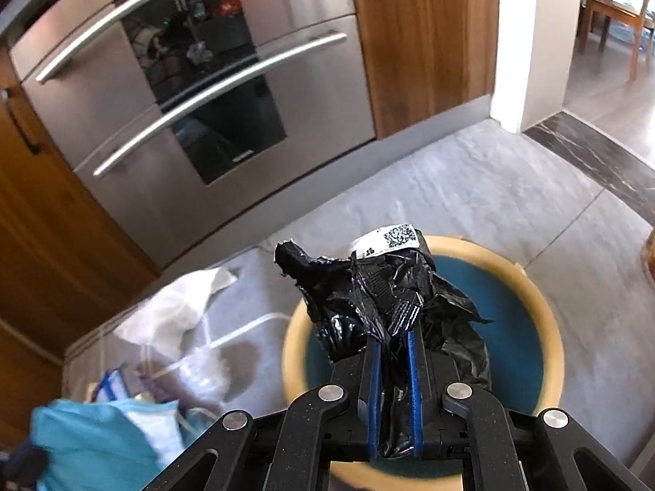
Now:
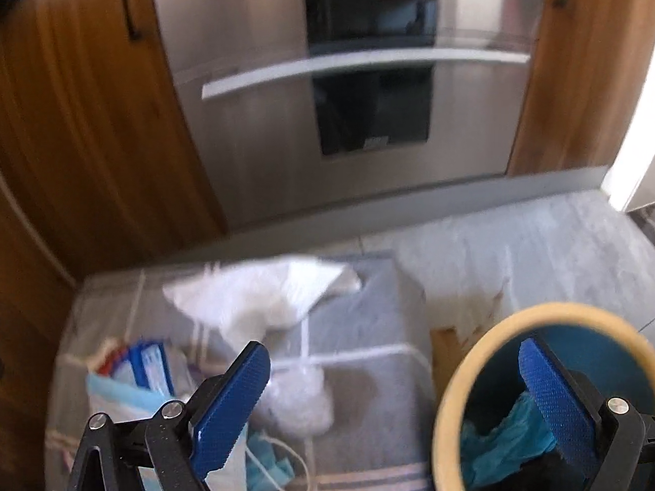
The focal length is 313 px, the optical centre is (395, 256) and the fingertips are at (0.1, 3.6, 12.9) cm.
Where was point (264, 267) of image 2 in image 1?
[169, 287]
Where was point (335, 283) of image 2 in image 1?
[215, 282]
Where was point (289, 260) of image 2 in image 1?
[184, 276]
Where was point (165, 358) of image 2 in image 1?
[123, 376]
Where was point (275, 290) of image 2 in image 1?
[181, 301]
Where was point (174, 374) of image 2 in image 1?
[130, 384]
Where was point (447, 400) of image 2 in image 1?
[283, 359]
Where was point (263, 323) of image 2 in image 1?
[176, 328]
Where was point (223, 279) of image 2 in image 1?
[148, 306]
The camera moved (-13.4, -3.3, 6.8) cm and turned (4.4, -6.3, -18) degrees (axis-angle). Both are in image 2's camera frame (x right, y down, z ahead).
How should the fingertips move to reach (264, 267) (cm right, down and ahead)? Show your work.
Same point in image 1: (169, 287)
Lens distortion: too large to triangulate
Estimated depth: about 30.3 cm
Right of the camera: about -13.6 cm
Down from the camera: about 1.1 cm
Offset = (right, down, depth) - fingertips = (-13.6, 1.1, 30.3) - (0.1, 3.6, 12.9) = (-13.7, -2.5, 17.4) cm
Between the fingers? no
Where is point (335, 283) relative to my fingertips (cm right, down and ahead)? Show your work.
Same point in image 1: (215, 282)
Lens distortion: too large to triangulate
Estimated depth: about 31.6 cm
Right of the camera = (x - centre x) * depth / focal length = (335 - 395) * 31.6 / 313 = -6.1 cm
Down from the camera = (y - centre y) * depth / focal length = (283 - 256) * 31.6 / 313 = 2.7 cm
Offset = (right, down, depth) - fingertips = (-6.1, 2.7, 31.6) - (0.1, 3.6, 12.9) = (-6.2, -0.9, 18.7) cm
Between the fingers? no
